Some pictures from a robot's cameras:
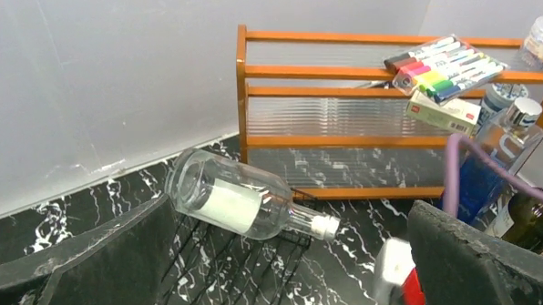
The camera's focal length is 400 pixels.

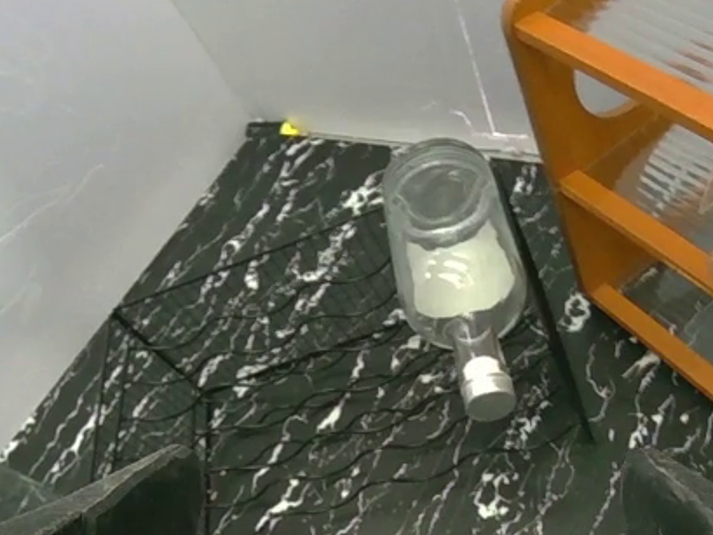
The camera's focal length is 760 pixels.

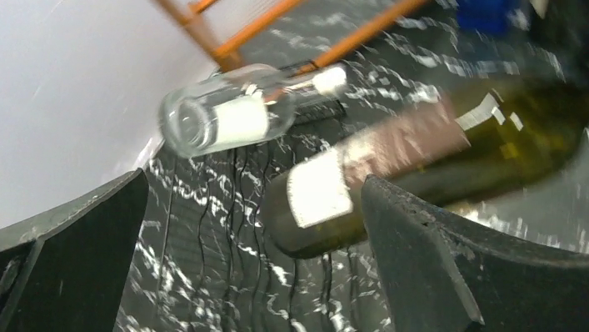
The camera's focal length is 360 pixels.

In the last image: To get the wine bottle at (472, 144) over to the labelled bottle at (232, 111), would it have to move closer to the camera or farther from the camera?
farther
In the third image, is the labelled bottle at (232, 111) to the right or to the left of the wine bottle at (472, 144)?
left
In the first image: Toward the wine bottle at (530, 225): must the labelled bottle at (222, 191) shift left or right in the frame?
right
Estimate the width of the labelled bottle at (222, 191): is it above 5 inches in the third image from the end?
no
